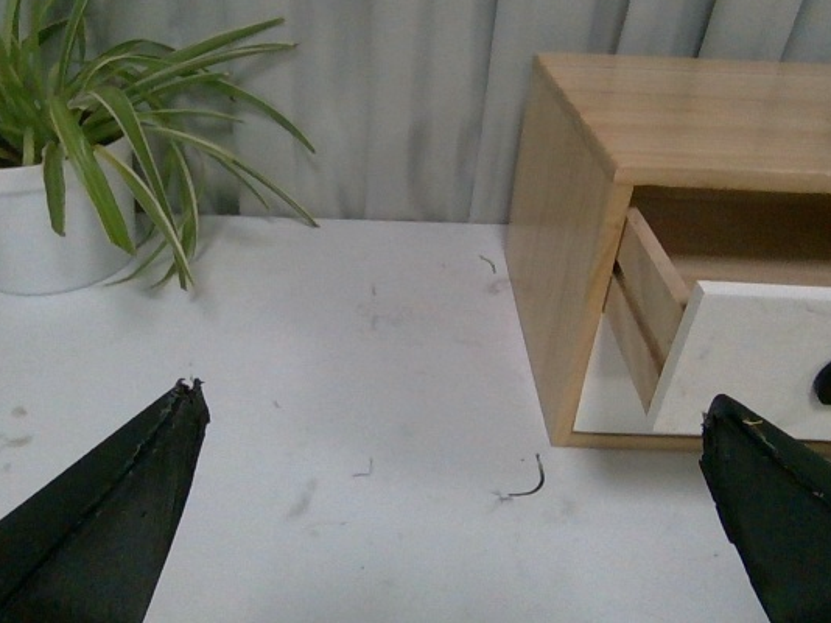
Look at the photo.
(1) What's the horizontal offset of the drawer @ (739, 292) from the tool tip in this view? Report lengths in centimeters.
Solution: Right 12.7 cm
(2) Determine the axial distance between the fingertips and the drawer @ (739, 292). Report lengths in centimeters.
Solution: 12.2 cm
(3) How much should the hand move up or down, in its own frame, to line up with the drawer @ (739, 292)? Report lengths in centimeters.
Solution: Down 6.1 cm
